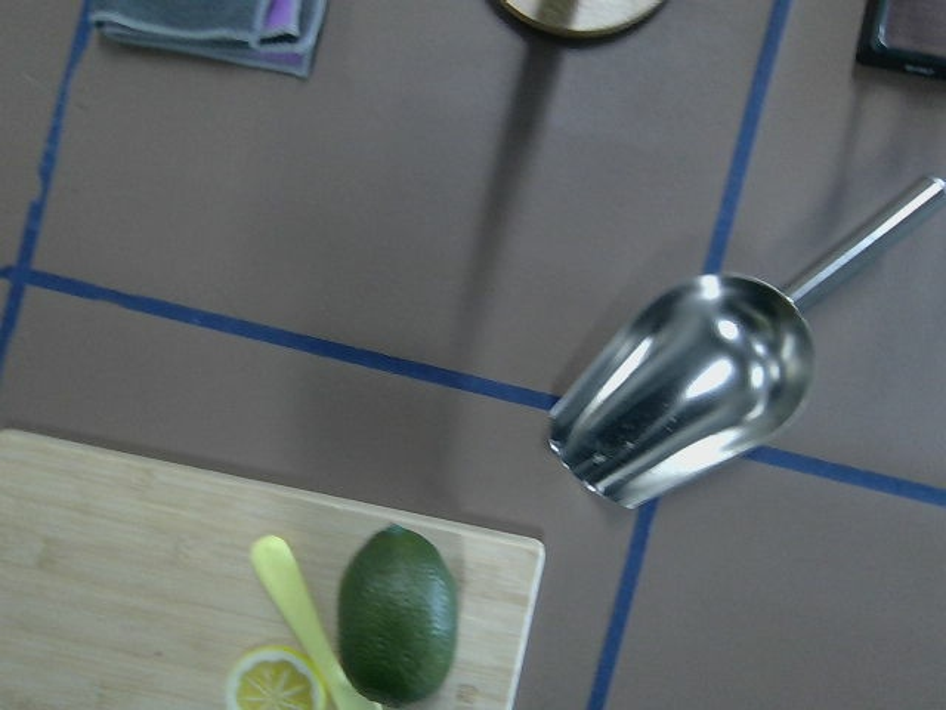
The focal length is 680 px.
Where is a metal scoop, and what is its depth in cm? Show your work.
Pixel: (688, 383)
Edges: (712, 274), (809, 386)
Apparent size = √((809 − 712)² + (386 − 274)²) = 148 px
Actual size ≈ 7.7 cm
Distance = focal length × actual size / apparent size = 680 × 7.7 / 148 = 35.4 cm
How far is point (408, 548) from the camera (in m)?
0.350
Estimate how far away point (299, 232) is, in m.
0.410
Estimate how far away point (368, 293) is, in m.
0.409
